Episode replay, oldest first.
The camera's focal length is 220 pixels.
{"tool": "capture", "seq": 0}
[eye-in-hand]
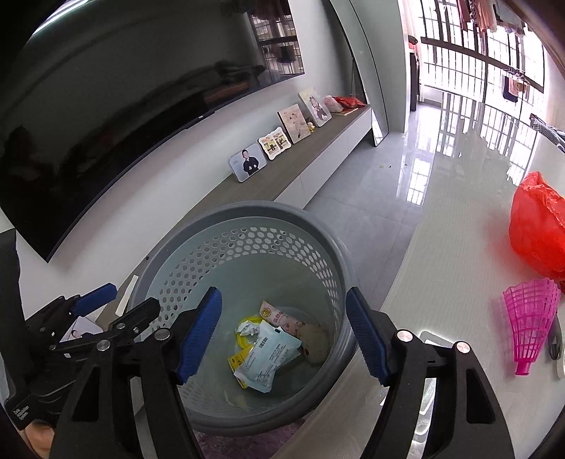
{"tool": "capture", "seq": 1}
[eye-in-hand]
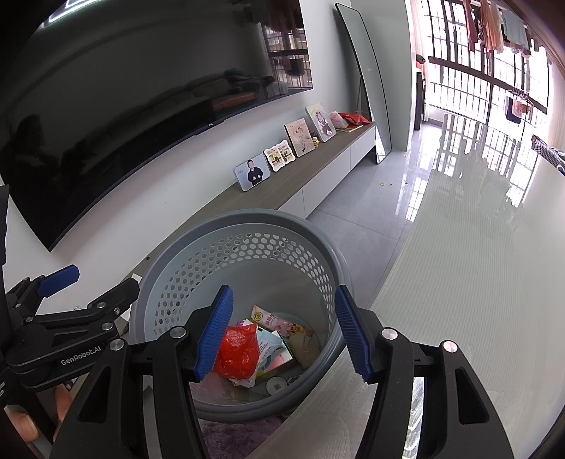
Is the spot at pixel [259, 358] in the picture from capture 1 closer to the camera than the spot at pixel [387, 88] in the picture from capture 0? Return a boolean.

True

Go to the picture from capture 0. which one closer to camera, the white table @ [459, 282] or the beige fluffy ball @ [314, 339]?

The white table

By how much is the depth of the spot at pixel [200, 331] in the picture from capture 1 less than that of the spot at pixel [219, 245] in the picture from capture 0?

23.1 cm

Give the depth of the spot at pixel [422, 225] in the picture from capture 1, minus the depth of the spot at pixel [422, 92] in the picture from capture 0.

-193.3 cm

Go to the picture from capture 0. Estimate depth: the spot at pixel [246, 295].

Approx. 39.2 cm

